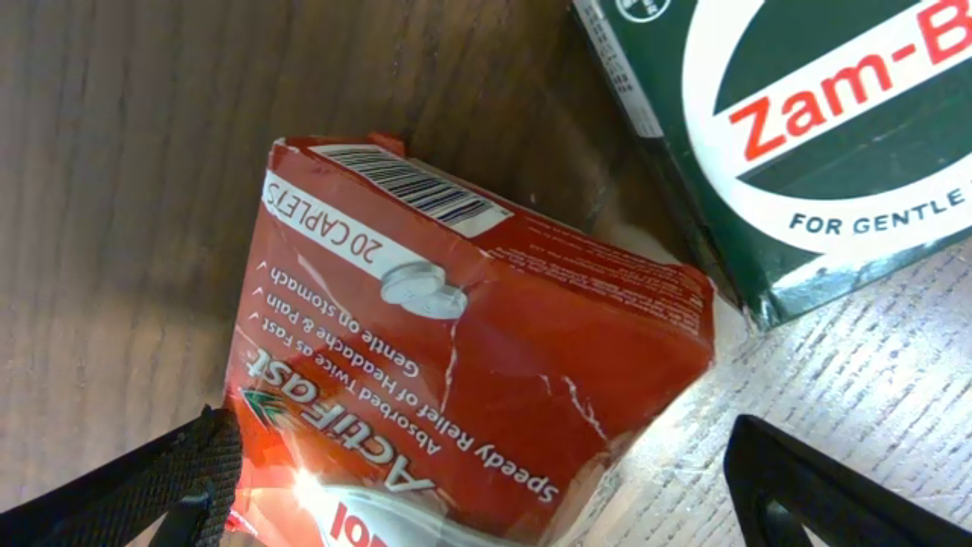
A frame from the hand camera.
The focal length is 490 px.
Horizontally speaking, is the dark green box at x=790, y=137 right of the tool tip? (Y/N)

Y

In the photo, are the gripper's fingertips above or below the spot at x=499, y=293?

below

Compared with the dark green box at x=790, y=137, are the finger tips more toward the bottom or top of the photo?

bottom

